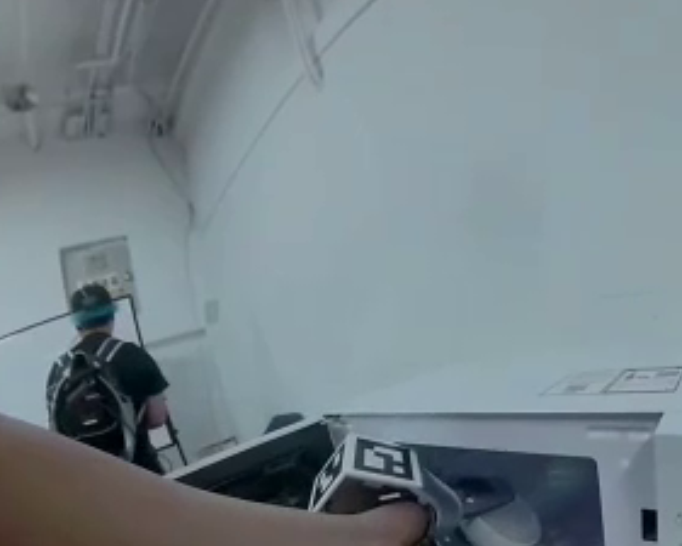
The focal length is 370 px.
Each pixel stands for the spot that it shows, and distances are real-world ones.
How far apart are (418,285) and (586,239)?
466 mm

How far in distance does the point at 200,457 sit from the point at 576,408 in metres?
2.645

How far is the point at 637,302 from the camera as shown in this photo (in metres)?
0.528

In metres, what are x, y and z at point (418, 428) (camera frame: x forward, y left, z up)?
(0.265, -0.056, -0.119)

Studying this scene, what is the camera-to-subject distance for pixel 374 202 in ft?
3.674

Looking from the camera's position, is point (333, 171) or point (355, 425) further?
point (333, 171)

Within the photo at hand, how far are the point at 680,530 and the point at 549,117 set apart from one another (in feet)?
2.562

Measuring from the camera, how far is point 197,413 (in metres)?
2.402

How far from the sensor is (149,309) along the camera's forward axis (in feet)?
8.063

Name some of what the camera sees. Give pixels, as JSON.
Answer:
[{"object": "bowl", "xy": [510, 522]}]

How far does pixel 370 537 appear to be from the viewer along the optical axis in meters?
0.215

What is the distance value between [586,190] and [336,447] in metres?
0.638

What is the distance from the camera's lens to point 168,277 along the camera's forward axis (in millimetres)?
2565

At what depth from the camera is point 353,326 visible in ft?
4.115

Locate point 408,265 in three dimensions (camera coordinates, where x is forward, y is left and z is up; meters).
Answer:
(1.019, -0.180, 0.024)

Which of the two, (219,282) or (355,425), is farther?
(219,282)

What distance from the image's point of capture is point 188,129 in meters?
2.651

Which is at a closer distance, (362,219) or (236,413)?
(362,219)
